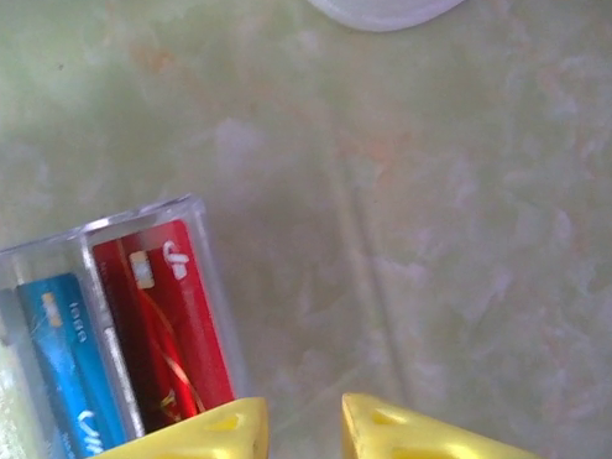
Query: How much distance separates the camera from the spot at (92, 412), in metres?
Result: 0.145 metres
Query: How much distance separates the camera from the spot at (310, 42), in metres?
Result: 0.183 metres
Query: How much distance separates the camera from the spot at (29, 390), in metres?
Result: 0.177 metres
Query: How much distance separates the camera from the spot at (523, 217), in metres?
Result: 0.193 metres
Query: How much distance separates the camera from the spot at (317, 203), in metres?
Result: 0.185 metres
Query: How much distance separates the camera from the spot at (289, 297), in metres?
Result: 0.185 metres
